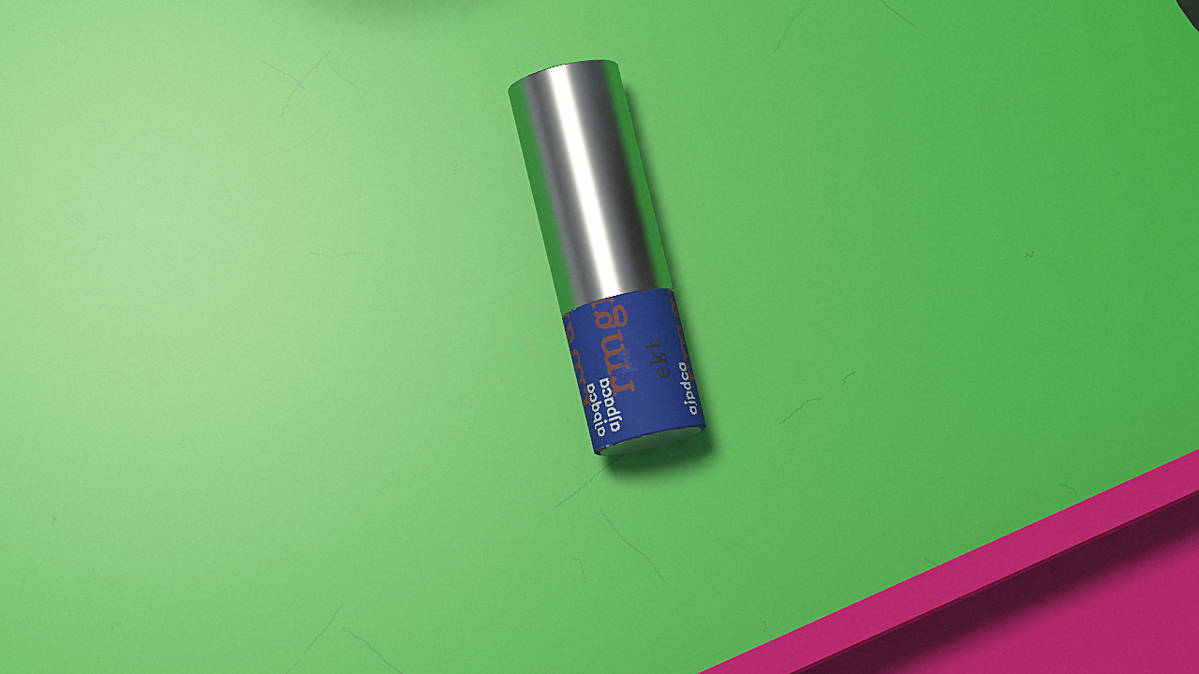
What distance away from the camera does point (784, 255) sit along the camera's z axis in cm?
64.3

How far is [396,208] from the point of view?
64.4 centimetres

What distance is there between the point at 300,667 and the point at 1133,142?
184mm

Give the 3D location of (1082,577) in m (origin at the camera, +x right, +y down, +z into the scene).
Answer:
(0.088, 0.044, 0.630)

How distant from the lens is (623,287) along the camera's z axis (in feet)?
2.04

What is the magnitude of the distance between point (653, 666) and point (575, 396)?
0.05m

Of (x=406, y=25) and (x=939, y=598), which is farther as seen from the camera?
(x=406, y=25)

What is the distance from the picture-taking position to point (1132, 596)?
63.0 centimetres

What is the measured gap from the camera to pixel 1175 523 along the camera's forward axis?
2.073 feet

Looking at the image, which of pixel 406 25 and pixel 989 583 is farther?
pixel 406 25

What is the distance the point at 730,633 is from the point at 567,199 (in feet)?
0.28

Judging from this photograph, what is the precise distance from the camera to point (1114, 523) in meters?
0.61

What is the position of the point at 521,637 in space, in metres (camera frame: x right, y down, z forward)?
(-0.014, 0.055, 0.631)

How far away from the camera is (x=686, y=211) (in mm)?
644

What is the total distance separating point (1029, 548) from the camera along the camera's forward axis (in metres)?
0.61

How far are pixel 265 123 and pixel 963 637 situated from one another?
0.16 metres
